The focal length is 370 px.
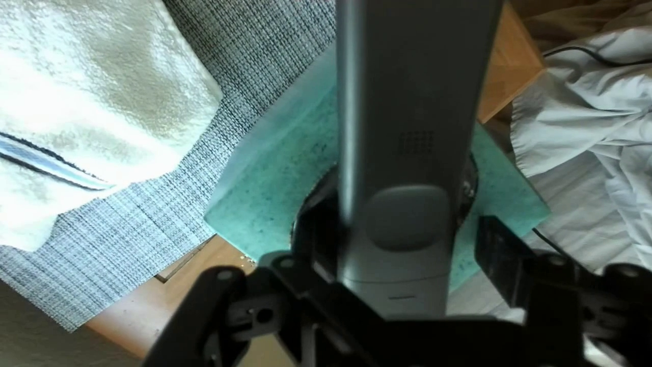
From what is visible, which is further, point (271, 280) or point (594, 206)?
point (594, 206)

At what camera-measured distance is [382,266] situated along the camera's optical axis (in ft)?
0.466

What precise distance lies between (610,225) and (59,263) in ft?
1.818

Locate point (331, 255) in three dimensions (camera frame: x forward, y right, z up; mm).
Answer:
(153, 1, -28)

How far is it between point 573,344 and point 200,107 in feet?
0.724

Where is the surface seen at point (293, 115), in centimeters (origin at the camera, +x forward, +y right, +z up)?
(15.4, -1.4, 2.9)

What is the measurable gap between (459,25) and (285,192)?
0.286 ft

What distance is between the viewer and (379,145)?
118 millimetres

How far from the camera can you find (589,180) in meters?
0.469

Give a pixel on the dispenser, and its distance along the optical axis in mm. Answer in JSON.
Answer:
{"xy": [269, 198], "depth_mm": 153}

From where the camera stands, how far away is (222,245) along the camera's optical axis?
0.314 m

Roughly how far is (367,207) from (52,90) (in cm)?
21.6

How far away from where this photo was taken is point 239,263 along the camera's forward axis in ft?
1.055

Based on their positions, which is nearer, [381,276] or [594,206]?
[381,276]

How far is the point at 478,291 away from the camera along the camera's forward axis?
1.636 ft

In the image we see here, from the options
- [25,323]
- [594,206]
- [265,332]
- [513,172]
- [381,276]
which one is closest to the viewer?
[265,332]

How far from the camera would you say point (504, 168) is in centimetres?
16.4

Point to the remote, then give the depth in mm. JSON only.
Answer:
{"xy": [407, 112], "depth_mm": 113}

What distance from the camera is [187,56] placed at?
0.232 metres
